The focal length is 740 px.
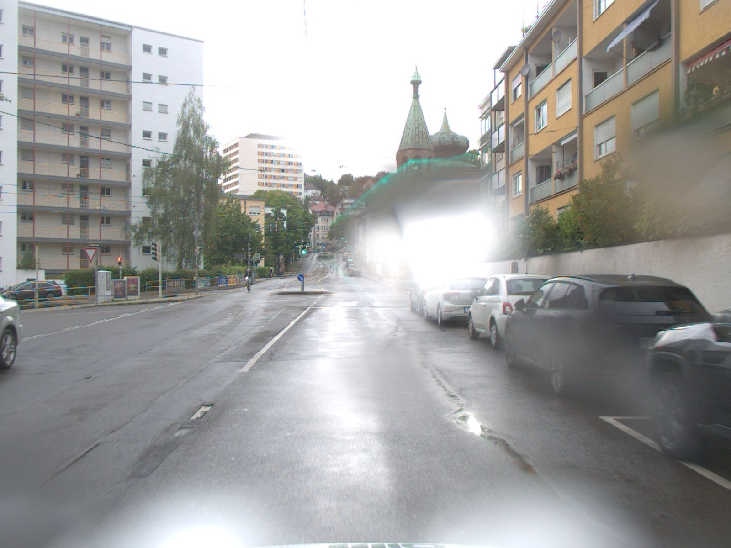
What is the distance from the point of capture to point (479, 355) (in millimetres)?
14869

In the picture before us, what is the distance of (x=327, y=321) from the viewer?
2435cm

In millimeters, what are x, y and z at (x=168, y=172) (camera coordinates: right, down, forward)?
(-19008, -9301, 70744)

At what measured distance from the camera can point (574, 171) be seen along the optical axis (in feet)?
111

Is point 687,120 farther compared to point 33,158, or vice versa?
point 33,158

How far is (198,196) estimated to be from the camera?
227 ft

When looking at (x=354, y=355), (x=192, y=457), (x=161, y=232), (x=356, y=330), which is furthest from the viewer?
(x=161, y=232)

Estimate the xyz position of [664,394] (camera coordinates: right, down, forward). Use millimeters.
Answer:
(2687, 1032, 6706)

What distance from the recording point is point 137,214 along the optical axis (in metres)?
72.8

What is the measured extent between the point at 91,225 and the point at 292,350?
61888mm

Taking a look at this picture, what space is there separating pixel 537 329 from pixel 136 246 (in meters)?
63.6

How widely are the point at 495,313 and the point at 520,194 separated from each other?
3020cm

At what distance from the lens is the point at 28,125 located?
6799 centimetres

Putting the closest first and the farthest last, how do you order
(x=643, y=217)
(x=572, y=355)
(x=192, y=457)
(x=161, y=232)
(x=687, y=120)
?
1. (x=192, y=457)
2. (x=572, y=355)
3. (x=643, y=217)
4. (x=687, y=120)
5. (x=161, y=232)

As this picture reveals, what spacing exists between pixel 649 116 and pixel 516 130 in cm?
2062

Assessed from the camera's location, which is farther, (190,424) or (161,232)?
(161,232)

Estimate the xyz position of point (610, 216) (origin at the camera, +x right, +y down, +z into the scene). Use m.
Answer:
(6.78, -1.52, 20.57)

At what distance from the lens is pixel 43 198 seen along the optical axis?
68.8m

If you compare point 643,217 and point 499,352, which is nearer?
point 499,352

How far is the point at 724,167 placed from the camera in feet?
69.6

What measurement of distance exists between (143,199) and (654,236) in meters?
62.9

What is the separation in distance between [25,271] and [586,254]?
168 feet

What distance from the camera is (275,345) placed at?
54.1ft
